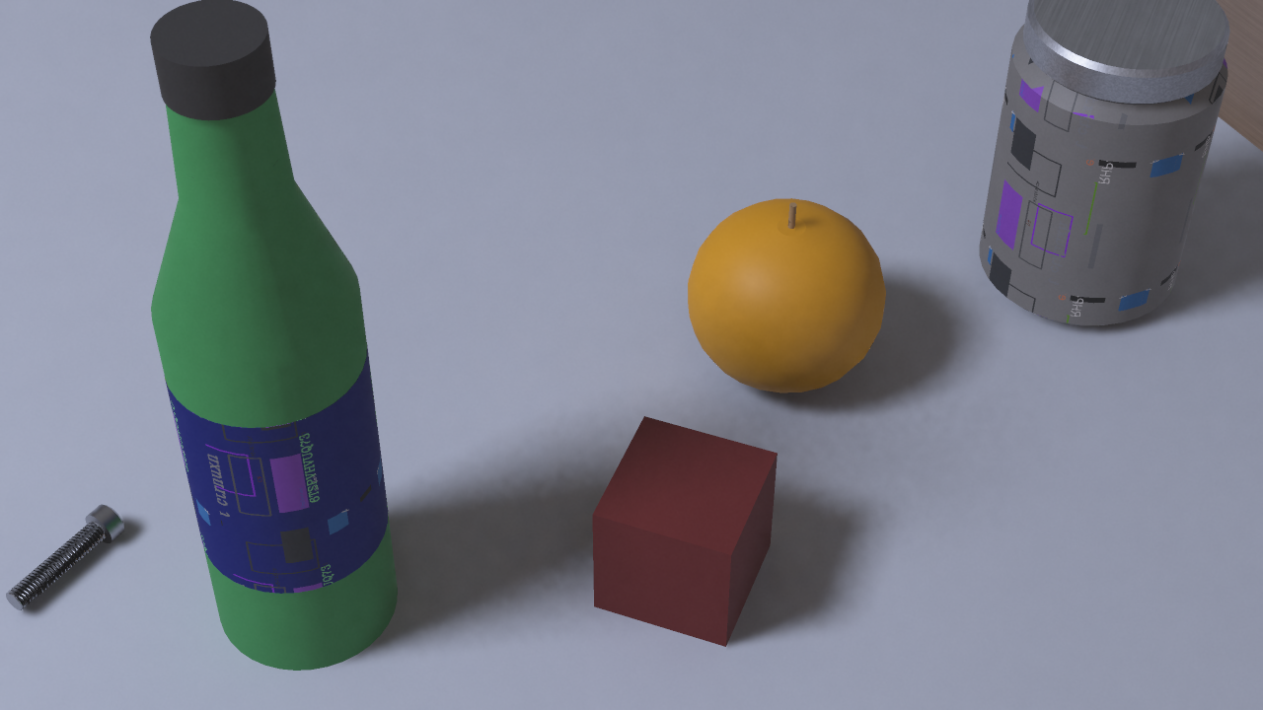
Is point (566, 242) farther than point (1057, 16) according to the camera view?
Yes

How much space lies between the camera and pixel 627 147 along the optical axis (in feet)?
2.79

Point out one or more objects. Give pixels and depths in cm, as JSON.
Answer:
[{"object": "bolt", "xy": [67, 555], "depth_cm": 67.5}, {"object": "jar", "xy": [1101, 154], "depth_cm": 70.6}]

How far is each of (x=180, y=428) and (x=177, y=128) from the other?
0.11 m

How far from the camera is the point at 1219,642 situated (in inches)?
26.03

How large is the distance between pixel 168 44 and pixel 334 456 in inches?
5.54

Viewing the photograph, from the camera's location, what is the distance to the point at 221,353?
55.4cm

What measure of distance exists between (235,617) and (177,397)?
0.10m

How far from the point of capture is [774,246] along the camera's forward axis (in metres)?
0.70

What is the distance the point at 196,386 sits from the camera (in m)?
0.56

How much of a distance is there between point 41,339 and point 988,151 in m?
0.40

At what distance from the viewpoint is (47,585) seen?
0.67 metres

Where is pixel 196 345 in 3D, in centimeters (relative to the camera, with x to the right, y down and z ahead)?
(-12.1, -0.3, 55.6)

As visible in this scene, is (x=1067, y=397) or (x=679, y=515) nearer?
(x=679, y=515)

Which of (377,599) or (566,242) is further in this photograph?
(566,242)

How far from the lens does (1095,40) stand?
0.70m

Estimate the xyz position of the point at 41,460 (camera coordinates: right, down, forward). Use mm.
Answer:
(-213, 38, 719)

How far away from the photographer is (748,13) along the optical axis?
36.26 inches
